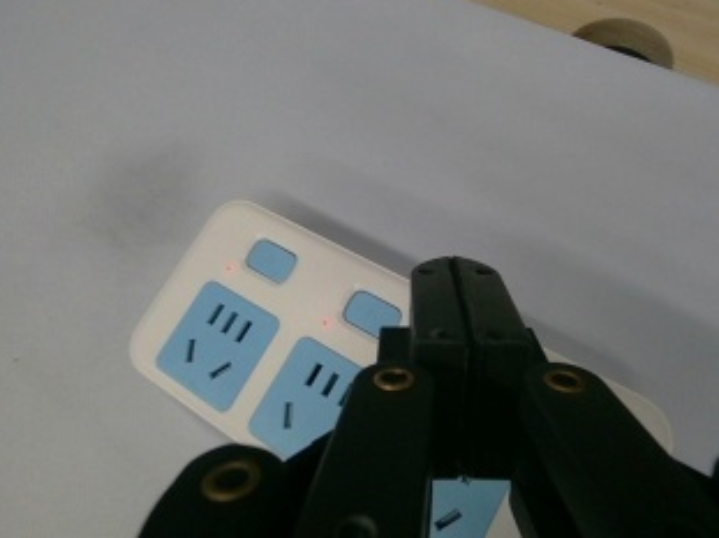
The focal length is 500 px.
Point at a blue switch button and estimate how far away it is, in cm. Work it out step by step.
Pixel: (371, 312)
Opposite edges: (363, 330), (381, 298)
Span in the image = sqrt((381 - 363)^2 + (330 - 298)^2) = 37 px
Actual span: about 1.2 cm
Depth = focal length * actual span / span in the image = 500 * 1.2 / 37 = 16.2 cm
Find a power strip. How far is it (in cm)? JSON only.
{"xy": [269, 312], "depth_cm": 16.5}
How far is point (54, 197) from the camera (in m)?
0.240
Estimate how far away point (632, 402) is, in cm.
13.1
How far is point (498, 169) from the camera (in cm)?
19.9
